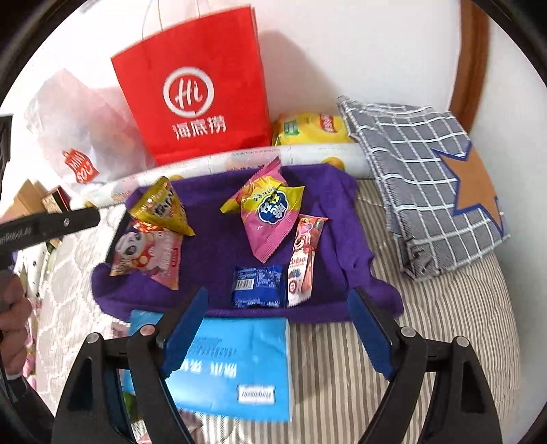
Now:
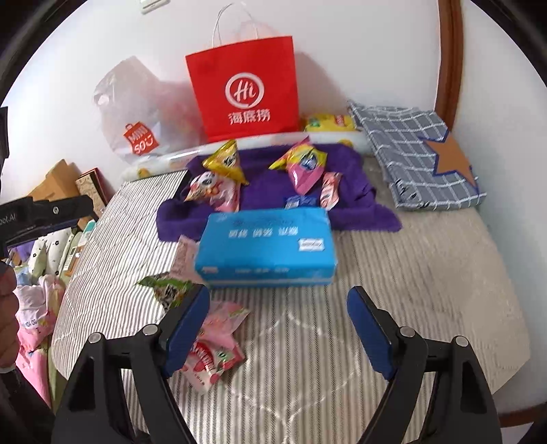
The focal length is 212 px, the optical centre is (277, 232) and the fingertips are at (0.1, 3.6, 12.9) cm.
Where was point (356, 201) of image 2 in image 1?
[343, 273]
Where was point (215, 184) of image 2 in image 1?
[143, 249]
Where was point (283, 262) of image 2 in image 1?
[219, 411]
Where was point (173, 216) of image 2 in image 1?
[105, 290]
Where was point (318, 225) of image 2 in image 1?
[270, 362]
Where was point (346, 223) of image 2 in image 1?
[324, 320]
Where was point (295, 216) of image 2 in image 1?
[236, 341]
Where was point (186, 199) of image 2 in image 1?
[111, 274]
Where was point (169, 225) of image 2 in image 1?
[101, 301]
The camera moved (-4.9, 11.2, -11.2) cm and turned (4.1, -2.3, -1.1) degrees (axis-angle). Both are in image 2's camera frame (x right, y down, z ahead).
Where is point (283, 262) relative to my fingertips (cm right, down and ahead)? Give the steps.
Match in image 1: (219, 411)
Lens distortion: too large to triangulate
Estimated depth: about 21.4 cm
Right of the camera = (x - centre x) * depth / focal length = (283 - 277) * 21.4 / 212 = 0.6 cm
Down from the camera = (y - centre y) * depth / focal length = (262 - 232) * 21.4 / 212 = 3.0 cm
From the fingertips = (right, down, depth) - fingertips = (0.6, 3.0, 21.4) - (0.1, 3.6, 12.9) = (0.5, -0.6, 8.5) cm
Between the fingers? no
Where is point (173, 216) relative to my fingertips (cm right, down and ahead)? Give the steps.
Match in image 1: (105, 290)
Lens distortion: too large to triangulate
Estimated depth: about 32.2 cm
Right of the camera: about -17.4 cm
Down from the camera: about -2.6 cm
From the fingertips = (right, down, depth) - fingertips = (-17.4, -2.6, 32.2) - (0.1, 3.6, 12.9) = (-17.5, -6.2, 19.3) cm
Between the fingers? no
